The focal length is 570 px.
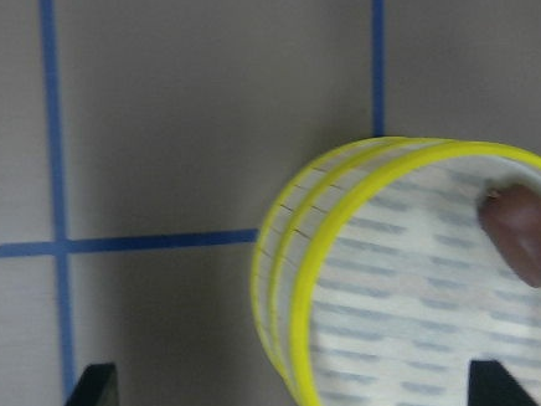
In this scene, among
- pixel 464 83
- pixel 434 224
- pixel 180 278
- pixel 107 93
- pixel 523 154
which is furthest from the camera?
pixel 464 83

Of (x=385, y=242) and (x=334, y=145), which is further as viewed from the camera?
(x=334, y=145)

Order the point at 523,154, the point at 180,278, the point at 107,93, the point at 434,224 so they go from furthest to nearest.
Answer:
the point at 180,278, the point at 107,93, the point at 434,224, the point at 523,154

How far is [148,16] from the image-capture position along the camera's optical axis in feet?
1.316

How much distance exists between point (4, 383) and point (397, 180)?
0.311 meters

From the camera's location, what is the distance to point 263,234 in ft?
1.402

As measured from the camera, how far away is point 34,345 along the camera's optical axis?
416 mm

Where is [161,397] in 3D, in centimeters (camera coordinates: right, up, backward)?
(-8.2, -14.7, -44.1)

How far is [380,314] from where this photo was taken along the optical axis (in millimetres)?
376

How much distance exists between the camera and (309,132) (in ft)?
1.435

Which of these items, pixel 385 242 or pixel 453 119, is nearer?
pixel 385 242

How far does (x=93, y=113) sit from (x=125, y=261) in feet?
0.361

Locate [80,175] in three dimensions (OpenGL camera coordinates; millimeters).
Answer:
(-137, 20, -406)

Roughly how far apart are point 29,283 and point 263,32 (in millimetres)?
250

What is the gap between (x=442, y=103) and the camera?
18.02 inches

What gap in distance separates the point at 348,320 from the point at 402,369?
5.1cm

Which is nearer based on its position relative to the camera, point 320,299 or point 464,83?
point 320,299

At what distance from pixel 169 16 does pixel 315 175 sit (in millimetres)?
155

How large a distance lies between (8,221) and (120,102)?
0.116m

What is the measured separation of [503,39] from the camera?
461 millimetres

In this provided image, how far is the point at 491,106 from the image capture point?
1.532 ft

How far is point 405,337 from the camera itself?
0.382 m

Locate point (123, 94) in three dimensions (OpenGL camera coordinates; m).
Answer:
(-0.106, 0.078, -0.405)
